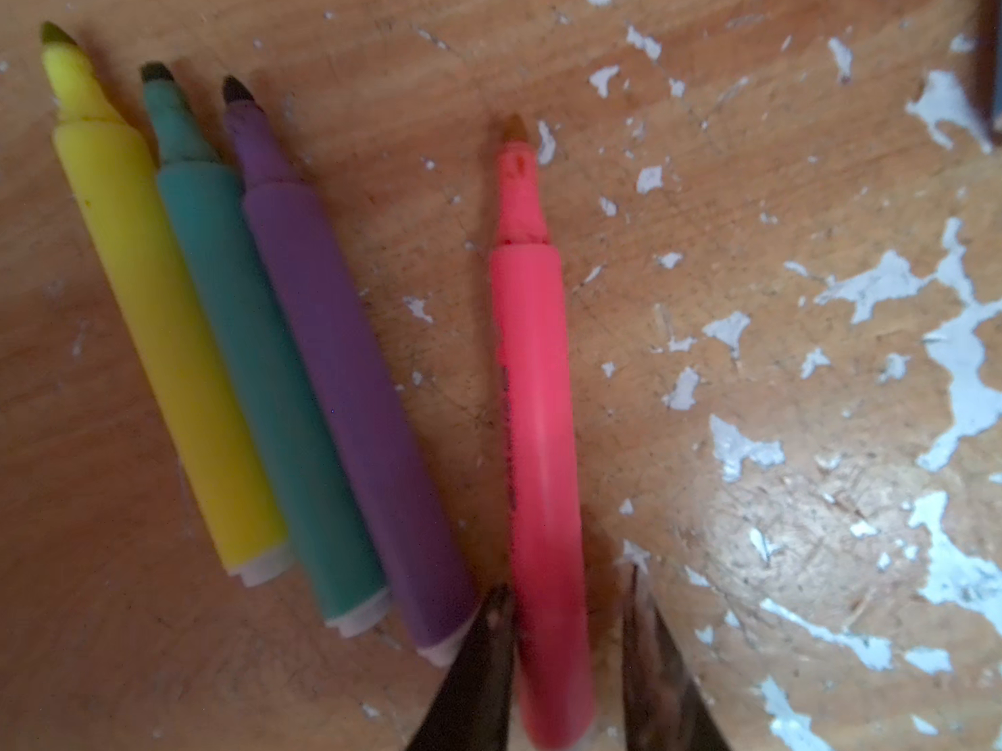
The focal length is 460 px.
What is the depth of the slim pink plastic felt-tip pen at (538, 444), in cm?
8.9
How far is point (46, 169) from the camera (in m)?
0.110
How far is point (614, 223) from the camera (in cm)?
10.1
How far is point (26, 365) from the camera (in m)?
0.112
